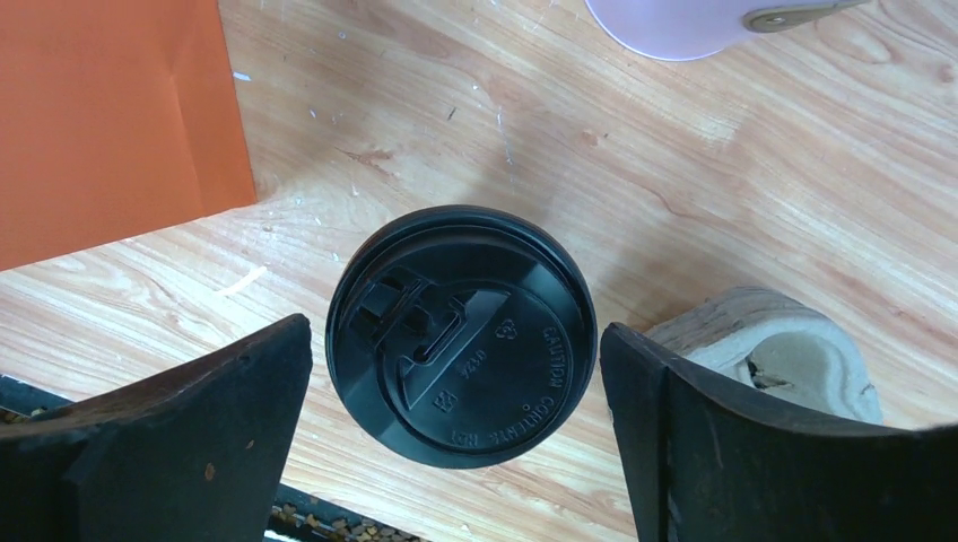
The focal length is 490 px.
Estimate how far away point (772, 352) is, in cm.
22.8
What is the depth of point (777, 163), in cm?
25.4
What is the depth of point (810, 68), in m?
0.243
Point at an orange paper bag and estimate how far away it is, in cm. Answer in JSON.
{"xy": [124, 158], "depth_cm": 15.8}
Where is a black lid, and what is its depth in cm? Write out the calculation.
Position in the image: (463, 335)
Opposite edges: (330, 313), (593, 361)
Span in the image = sqrt((593 - 330)^2 + (361 - 313)^2) = 267 px
Real span ≈ 7.7 cm
Depth = focal length * real span / span in the image = 490 * 7.7 / 267 = 14.1 cm
